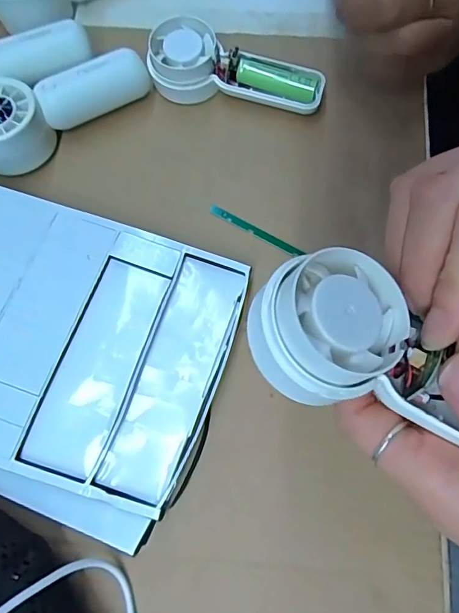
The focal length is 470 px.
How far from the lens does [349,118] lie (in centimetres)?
28.2

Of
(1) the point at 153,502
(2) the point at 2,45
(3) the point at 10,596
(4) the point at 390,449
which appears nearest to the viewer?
(4) the point at 390,449

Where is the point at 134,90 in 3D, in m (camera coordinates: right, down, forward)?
(-0.059, -0.136, 0.291)

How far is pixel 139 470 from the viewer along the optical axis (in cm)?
24.3

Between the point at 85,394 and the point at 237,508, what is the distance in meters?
0.095

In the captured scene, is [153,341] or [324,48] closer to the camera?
[153,341]

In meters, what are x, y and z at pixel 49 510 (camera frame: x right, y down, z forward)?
(-0.084, 0.095, 0.244)

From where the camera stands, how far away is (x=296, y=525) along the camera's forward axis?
24.2 cm

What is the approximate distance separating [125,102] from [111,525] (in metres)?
0.238

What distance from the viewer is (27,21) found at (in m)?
0.313

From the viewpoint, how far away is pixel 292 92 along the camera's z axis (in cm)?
28.0

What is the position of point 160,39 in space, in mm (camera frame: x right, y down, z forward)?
(-43, -166, 283)

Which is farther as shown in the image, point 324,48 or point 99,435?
point 324,48

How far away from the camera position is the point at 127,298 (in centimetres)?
25.9

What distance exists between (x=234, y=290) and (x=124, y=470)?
0.104m

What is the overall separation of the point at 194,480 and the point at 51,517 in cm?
6.8

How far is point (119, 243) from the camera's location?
0.851 feet

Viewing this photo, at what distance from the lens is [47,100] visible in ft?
0.903

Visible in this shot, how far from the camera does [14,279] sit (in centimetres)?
26.2

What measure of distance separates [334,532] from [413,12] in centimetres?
26.0

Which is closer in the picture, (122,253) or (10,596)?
(10,596)

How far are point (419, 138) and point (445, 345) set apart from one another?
0.633 ft

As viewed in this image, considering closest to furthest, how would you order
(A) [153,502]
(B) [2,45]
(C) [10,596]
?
(C) [10,596] < (A) [153,502] < (B) [2,45]
